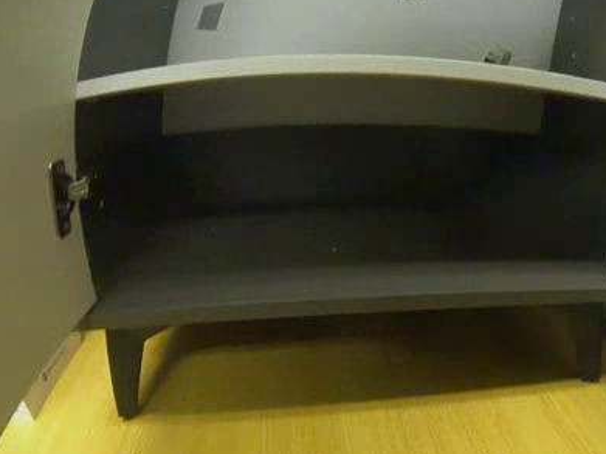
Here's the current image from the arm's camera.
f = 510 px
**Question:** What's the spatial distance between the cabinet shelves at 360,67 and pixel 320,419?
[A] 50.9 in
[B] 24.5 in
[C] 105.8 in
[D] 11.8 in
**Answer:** [D] 11.8 in

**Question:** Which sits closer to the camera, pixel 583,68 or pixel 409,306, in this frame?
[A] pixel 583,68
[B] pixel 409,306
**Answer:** [B] pixel 409,306

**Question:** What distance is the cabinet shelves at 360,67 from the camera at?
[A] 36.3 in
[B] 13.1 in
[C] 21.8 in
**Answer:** [B] 13.1 in

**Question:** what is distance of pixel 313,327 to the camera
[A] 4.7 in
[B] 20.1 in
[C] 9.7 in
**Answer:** [B] 20.1 in

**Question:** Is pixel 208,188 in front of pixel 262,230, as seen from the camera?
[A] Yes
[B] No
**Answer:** [B] No

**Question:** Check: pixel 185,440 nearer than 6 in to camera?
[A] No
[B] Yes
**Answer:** [A] No

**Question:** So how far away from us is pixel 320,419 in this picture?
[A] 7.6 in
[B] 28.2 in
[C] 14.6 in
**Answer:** [C] 14.6 in

